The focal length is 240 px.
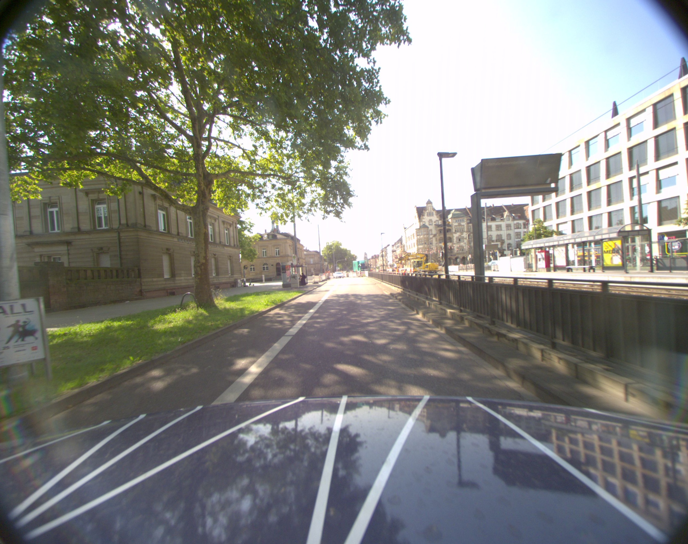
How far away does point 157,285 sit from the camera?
19060 mm

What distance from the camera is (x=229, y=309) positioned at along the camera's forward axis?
11.0 metres

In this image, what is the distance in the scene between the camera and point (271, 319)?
881cm

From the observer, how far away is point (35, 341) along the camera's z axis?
10.8 ft

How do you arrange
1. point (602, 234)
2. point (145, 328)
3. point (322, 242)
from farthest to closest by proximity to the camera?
1. point (322, 242)
2. point (602, 234)
3. point (145, 328)

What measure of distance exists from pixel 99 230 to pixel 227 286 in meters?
13.1

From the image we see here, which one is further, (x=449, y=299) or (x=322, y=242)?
(x=322, y=242)

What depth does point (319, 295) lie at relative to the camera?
16740mm

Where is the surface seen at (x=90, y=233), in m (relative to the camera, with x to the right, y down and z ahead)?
(-18.36, -2.99, 17.40)

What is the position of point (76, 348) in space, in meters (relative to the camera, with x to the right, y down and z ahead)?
(-6.42, 1.76, 5.77)

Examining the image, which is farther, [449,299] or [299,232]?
[299,232]

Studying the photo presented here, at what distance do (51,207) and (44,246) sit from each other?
3.17 m

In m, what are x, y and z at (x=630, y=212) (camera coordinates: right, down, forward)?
(36.49, -7.98, 30.94)

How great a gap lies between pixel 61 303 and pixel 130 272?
4824 mm

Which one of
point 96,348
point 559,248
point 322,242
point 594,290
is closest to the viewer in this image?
point 96,348

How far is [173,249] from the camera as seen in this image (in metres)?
21.0

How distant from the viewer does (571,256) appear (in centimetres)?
1955

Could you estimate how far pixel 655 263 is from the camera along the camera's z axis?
14.1 meters

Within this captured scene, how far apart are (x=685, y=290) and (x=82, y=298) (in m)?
29.0

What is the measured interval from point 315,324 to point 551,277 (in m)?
17.3

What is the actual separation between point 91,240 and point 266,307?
16.8 m

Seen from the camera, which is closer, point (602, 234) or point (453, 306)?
point (453, 306)

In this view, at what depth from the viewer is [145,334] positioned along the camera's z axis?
6.87 m
